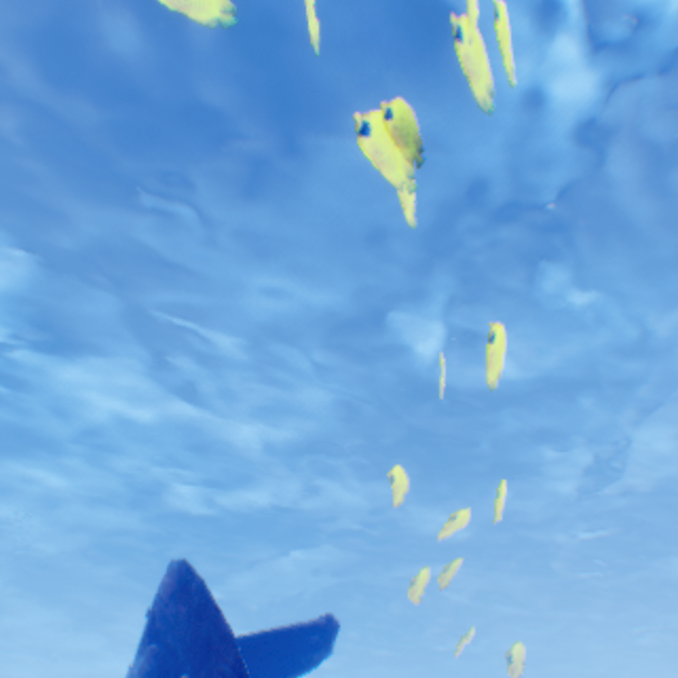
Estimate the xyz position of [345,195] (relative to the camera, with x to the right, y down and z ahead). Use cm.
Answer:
(7, -277, 1381)

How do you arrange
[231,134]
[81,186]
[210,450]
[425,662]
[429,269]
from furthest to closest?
[425,662], [210,450], [429,269], [81,186], [231,134]

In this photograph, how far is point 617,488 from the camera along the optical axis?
2240 cm

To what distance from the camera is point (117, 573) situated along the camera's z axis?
29.9 meters

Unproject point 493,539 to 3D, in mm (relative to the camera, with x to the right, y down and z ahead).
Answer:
(5820, 7767, 25669)

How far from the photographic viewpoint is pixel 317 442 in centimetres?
2076

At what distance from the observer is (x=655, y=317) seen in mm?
16300

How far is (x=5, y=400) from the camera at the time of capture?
19469mm

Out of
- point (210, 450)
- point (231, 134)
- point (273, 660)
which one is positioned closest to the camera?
point (273, 660)

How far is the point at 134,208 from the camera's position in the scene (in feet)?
46.2

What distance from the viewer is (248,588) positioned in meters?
30.7

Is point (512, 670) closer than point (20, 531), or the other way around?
point (512, 670)

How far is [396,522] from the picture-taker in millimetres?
24852

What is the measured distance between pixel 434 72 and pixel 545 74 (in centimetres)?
183

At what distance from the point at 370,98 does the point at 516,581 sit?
912 inches

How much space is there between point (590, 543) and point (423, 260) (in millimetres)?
16102

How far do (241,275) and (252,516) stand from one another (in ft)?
40.9

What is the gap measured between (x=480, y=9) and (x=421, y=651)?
3478 centimetres

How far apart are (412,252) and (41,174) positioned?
7784 mm

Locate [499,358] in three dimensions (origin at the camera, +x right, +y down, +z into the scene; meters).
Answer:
(1.23, 0.18, 5.38)

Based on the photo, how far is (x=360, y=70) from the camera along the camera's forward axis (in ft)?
39.1

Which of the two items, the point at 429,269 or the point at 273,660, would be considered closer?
the point at 273,660

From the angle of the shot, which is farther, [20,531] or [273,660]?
[20,531]
